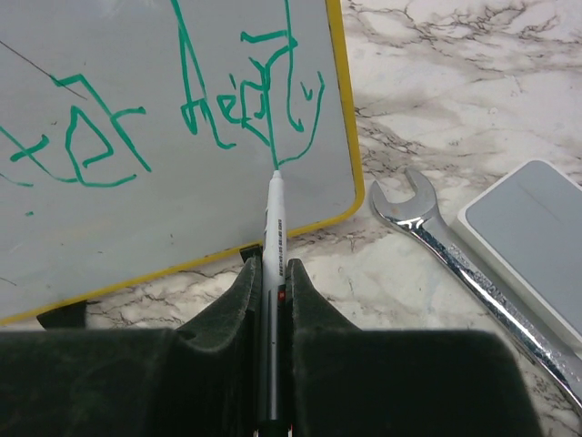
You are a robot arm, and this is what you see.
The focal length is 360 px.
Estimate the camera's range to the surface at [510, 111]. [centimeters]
It's about 26.1 centimeters away.

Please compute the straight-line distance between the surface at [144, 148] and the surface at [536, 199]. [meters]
Just about 0.226 meters.

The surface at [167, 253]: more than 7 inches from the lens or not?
yes

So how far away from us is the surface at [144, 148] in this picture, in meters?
Estimated at 0.172 meters.

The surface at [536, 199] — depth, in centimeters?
About 21.5 centimeters.

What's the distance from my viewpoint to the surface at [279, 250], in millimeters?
The camera is 143 millimeters from the surface at [279, 250].

